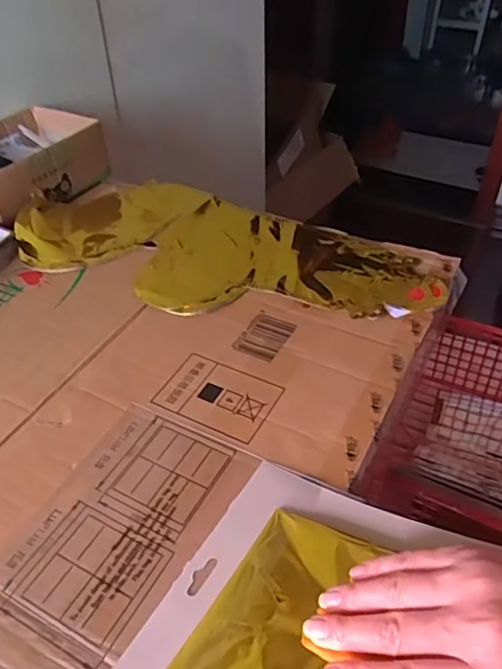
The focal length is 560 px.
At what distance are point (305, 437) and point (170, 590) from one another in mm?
152

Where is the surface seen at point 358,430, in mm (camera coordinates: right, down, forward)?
(81, 74, 430)

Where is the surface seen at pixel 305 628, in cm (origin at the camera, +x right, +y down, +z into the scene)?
(2.9, 16.0, 29.5)

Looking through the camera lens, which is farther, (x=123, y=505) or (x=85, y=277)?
(x=85, y=277)

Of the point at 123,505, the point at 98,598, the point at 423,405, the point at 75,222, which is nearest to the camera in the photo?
the point at 98,598

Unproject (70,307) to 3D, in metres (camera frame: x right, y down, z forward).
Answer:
(-0.179, -0.025, 0.552)

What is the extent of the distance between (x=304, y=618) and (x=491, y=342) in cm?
74.7

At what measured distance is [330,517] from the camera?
366 millimetres

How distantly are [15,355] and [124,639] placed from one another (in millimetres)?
279

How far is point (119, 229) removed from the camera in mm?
712

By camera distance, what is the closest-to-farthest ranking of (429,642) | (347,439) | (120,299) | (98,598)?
(429,642)
(98,598)
(347,439)
(120,299)

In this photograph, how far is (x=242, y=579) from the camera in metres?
0.328

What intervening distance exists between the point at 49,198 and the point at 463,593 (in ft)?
2.019

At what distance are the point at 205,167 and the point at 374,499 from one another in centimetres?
90.1

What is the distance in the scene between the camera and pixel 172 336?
50.9cm

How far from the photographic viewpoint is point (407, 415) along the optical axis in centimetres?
96.6

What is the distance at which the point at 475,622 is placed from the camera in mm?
248

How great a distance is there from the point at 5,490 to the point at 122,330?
17.9 cm

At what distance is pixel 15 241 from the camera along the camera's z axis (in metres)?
0.632

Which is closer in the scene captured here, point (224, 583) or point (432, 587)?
point (432, 587)

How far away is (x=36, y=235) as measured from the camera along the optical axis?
0.637m

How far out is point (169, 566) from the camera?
34.6 centimetres

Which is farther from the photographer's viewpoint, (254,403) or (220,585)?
(254,403)
